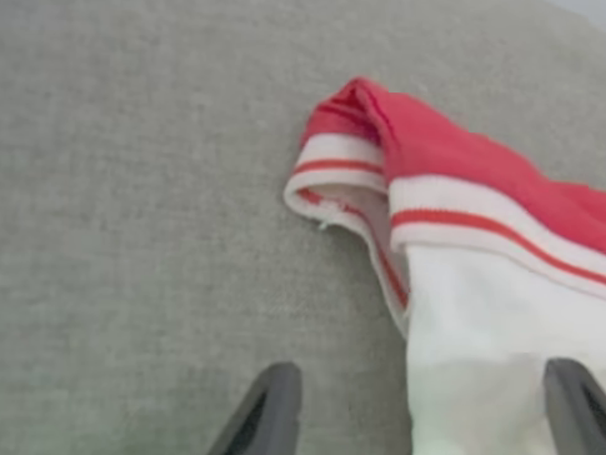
Q1. Find the depth of pixel (x=491, y=388).
A1. 121 millimetres

Q2. Give me the direct distance from pixel (x=411, y=24) to pixel (x=188, y=75).
A2. 111 millimetres

Q3. Distance from camera: which is greater, pixel (x=164, y=58) or pixel (x=411, y=24)?
A3. pixel (x=411, y=24)

Q4. Between pixel (x=491, y=388) and pixel (x=70, y=301), what's the distance?
A4. 88 millimetres

Q5. camera to pixel (x=95, y=20) distance pls
A5. 187 millimetres

Q6. Let me know whether pixel (x=531, y=116) is farther from the camera than 110 millimetres. Reply YES or NO.
A6. YES

Q7. In three-dimensional space, how far apart are pixel (x=531, y=116) and pixel (x=95, y=20)?
A7. 162 millimetres

Q8. Please identify which of pixel (x=188, y=75) and pixel (x=70, y=301) is nearest the camera.
A8. pixel (x=70, y=301)

